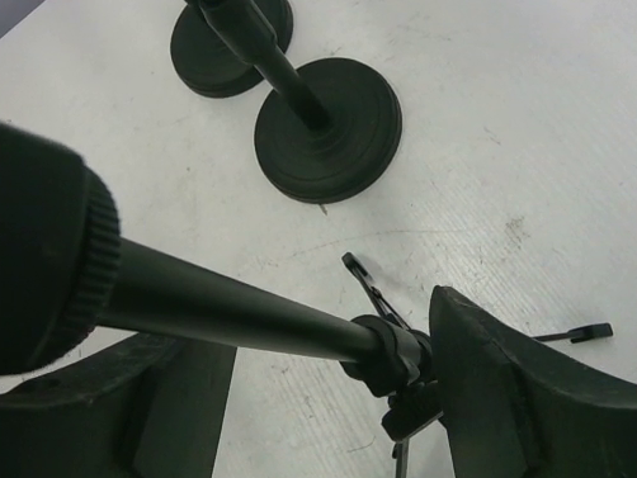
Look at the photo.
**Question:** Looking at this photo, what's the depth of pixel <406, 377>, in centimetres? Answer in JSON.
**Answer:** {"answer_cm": 14.7}

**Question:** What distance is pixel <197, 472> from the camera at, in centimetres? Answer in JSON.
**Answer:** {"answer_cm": 11.3}

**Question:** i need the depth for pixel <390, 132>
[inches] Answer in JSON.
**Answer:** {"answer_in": 13.1}

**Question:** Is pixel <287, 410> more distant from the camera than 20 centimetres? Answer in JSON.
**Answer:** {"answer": true}

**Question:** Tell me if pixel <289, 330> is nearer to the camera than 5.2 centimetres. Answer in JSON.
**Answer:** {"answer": false}

